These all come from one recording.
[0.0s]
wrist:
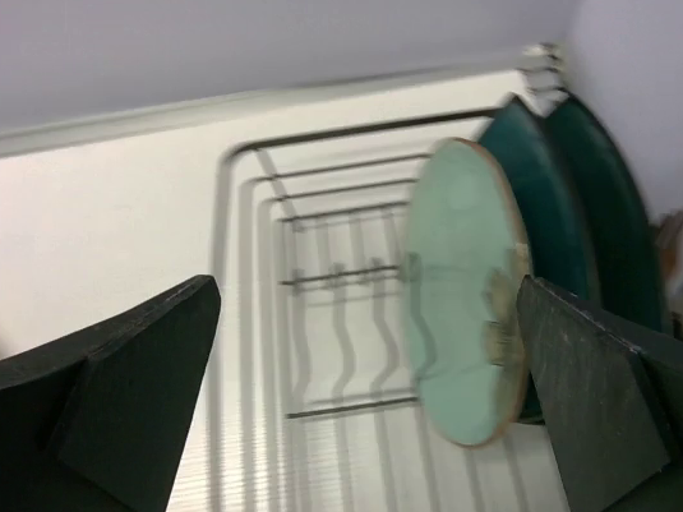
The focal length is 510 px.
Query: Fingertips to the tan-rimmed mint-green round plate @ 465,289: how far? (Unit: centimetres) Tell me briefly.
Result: approx 16.9 cm
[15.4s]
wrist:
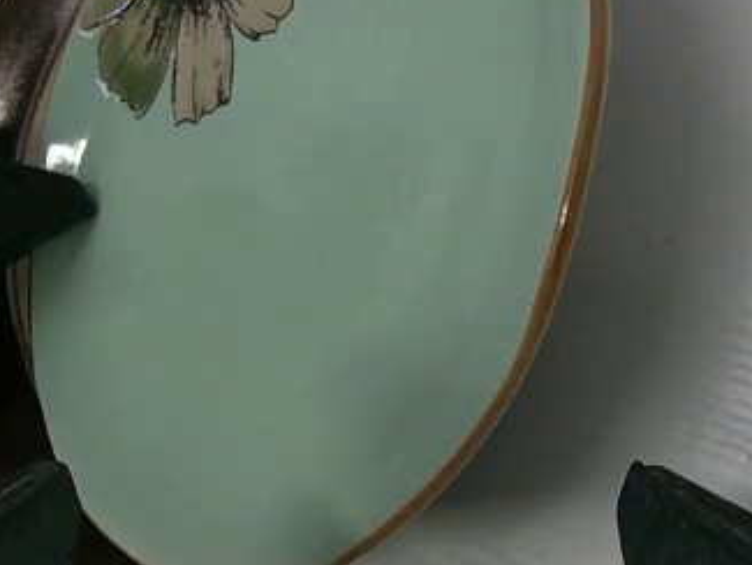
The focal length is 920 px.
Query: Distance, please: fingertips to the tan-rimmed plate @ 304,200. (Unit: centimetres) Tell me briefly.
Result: roughly 8.9 cm
